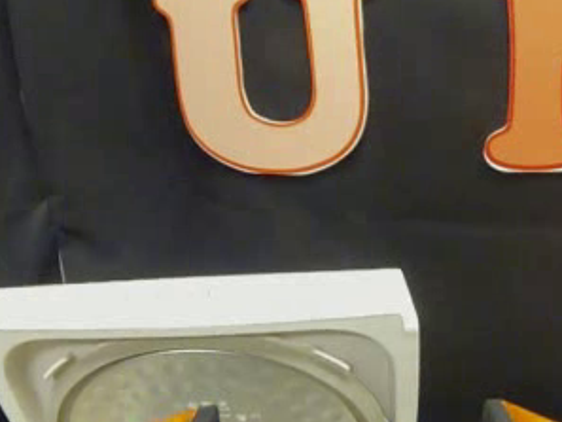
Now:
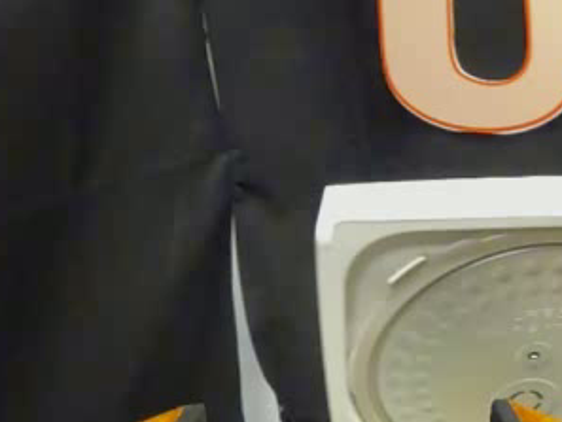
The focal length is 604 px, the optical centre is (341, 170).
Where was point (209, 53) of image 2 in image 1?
[24, 101]
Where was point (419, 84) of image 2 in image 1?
[214, 127]
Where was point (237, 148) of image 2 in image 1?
[57, 194]
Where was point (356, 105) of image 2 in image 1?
[169, 145]
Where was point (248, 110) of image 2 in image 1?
[63, 156]
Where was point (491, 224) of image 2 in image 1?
[111, 336]
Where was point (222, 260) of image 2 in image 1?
hidden
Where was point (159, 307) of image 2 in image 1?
out of view
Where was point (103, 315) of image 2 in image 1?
out of view
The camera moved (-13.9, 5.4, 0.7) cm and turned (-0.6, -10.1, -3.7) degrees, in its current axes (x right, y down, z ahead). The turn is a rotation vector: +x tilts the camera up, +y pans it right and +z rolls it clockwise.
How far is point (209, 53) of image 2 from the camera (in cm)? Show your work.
In image 1: (24, 101)
Lens distortion: too large to triangulate
Depth by eye ≈ 102.8 cm
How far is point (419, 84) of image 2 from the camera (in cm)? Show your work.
In image 1: (214, 127)
Lens distortion: too large to triangulate
Depth by eye ≈ 86.2 cm
